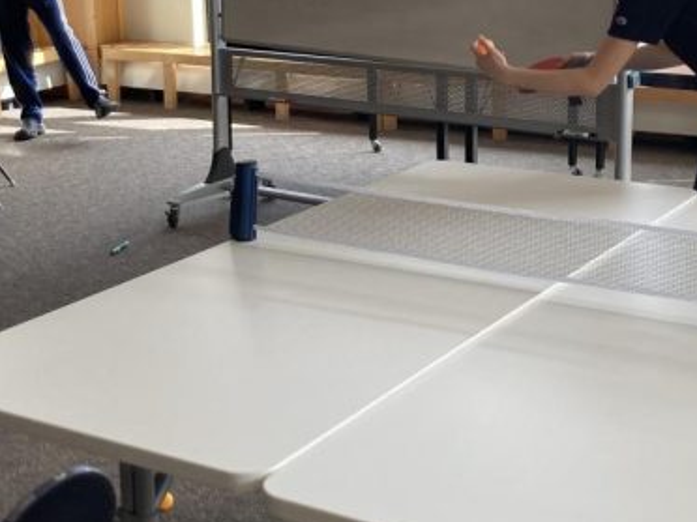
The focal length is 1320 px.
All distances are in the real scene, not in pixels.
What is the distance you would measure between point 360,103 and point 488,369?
2920 millimetres

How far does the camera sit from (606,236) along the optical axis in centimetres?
238

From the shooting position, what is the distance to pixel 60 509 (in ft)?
4.43

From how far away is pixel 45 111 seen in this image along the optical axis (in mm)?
7592

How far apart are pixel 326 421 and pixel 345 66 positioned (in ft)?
10.3

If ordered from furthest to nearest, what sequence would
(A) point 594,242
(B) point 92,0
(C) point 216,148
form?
(B) point 92,0 → (C) point 216,148 → (A) point 594,242

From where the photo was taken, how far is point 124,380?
1.78 m

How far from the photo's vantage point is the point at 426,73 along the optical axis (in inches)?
175

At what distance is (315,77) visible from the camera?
15.6ft

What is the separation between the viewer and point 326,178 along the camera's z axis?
5.94m

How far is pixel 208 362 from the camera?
6.04 ft

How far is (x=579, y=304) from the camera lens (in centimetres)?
205

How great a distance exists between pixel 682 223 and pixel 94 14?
5.83 meters

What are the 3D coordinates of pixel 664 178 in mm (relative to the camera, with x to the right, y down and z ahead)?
(1414, -371, 5886)

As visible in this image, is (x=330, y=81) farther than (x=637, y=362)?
Yes

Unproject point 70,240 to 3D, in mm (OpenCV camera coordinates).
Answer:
(-1061, -82, 5058)

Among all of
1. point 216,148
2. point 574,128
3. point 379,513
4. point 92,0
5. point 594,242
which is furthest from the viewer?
point 92,0

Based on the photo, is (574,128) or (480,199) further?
(574,128)

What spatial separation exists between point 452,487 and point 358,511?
0.12 metres

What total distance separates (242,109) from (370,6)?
3246 millimetres

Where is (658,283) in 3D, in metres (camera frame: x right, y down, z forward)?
(0.50, 0.04, 2.13)

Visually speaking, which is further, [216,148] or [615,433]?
[216,148]

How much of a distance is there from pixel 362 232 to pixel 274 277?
0.96 feet
